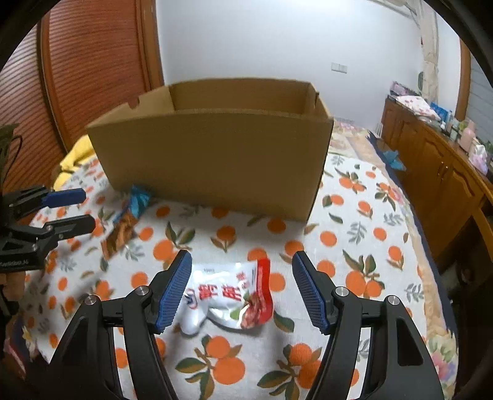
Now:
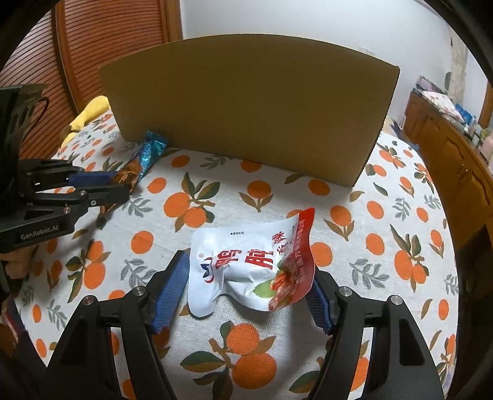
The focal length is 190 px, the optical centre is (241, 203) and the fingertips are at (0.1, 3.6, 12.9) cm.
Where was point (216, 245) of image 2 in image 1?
[194, 281]
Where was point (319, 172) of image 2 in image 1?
[276, 213]
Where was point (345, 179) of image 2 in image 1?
[299, 216]
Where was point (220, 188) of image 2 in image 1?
[195, 234]
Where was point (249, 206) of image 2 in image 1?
[218, 249]
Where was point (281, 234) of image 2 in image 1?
[243, 274]
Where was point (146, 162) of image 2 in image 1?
[136, 213]
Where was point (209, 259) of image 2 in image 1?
[192, 290]
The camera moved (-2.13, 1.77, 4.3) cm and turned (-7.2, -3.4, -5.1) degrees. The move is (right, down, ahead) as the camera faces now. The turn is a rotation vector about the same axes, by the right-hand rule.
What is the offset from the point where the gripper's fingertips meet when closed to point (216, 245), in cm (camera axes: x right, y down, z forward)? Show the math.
In image 1: (194, 281)
Lens distortion: too large to triangulate
Estimated depth: about 12.2 cm
Right of the camera = (x - centre x) * depth / focal length = (216 - 241) * 12.2 / 190 = -1.6 cm
Down from the camera = (y - centre y) * depth / focal length = (245 - 203) * 12.2 / 190 = 2.7 cm
Offset = (right, down, depth) - fingertips = (-1.6, 2.7, 12.2) - (0.1, 3.6, 12.9) = (-1.7, -0.9, -0.7) cm
Would closing now pinch that exact spot? maybe
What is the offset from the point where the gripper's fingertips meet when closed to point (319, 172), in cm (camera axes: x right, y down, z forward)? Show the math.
In image 1: (276, 213)
Lens distortion: too large to triangulate
Estimated depth: about 16.4 cm
Right of the camera: about 7.3 cm
Down from the camera: about -2.9 cm
Offset = (right, down, depth) - fingertips = (7.3, -2.9, 16.4) - (0.1, 3.6, 12.9) = (7.2, -6.5, 3.5) cm
Would closing now pinch that exact spot? no
